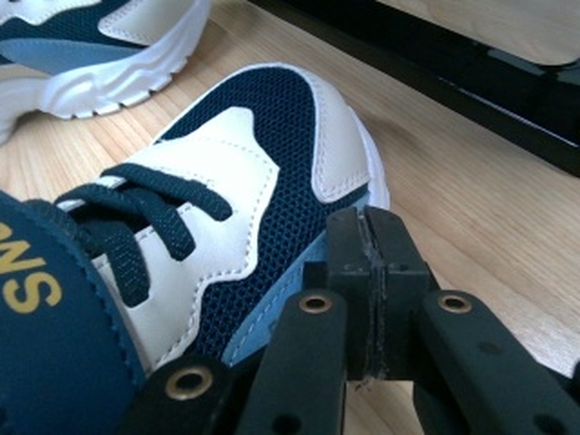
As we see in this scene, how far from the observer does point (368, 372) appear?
0.073 meters

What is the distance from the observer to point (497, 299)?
4.67 inches

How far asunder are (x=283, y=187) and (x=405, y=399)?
0.241ft

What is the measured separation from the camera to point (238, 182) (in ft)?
0.338

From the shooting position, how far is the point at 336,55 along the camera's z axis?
207 mm

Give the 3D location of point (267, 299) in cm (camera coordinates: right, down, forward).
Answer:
(-0.4, 1.7, 8.2)

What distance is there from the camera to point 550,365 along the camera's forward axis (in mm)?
105

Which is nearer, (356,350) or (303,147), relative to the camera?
(356,350)

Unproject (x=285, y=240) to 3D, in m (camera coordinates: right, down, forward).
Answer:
(-0.001, 0.005, 0.086)

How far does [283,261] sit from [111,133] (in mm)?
184

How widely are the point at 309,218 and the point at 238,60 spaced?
6.75 inches

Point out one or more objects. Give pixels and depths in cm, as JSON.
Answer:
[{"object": "black shoe rack", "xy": [504, 82], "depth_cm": 14.8}]

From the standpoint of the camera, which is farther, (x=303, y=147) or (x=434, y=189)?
(x=434, y=189)

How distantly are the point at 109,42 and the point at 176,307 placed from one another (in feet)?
0.597

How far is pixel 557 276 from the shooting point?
0.116 metres

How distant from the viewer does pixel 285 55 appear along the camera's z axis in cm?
22.0

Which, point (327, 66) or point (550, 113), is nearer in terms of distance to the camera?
point (550, 113)

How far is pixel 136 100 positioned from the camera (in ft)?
0.773
